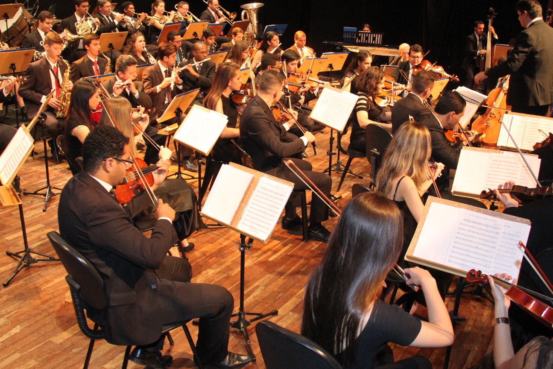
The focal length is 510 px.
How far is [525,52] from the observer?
15.9 ft

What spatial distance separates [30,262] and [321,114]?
268cm

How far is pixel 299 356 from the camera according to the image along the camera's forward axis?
1623 millimetres

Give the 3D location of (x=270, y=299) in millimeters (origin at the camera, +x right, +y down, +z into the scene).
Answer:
(-37, 781, 3477)

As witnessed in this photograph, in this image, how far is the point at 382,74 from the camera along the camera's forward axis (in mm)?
5204

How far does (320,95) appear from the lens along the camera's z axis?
4708 millimetres

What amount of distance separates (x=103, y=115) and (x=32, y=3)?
24.6 ft

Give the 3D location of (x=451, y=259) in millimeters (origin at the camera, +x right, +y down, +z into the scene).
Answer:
(764, 326, 2209)

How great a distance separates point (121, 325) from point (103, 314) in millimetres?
128

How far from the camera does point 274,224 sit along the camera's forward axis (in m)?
2.50

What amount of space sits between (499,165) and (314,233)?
1715 mm

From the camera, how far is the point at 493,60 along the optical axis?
27.2ft

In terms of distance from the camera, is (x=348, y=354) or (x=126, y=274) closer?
(x=348, y=354)

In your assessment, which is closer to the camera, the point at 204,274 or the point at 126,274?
the point at 126,274

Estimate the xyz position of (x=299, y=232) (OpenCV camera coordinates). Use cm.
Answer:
(21, 43, 451)

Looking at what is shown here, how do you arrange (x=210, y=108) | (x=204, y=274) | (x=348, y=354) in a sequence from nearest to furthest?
(x=348, y=354), (x=204, y=274), (x=210, y=108)

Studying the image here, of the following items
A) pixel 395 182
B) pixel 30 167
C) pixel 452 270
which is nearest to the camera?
pixel 452 270

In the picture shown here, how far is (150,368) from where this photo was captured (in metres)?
2.86

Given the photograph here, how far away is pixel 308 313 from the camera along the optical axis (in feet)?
6.01

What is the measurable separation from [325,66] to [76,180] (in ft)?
18.8

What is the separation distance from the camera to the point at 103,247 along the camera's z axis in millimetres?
2209

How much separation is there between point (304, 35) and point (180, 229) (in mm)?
5217
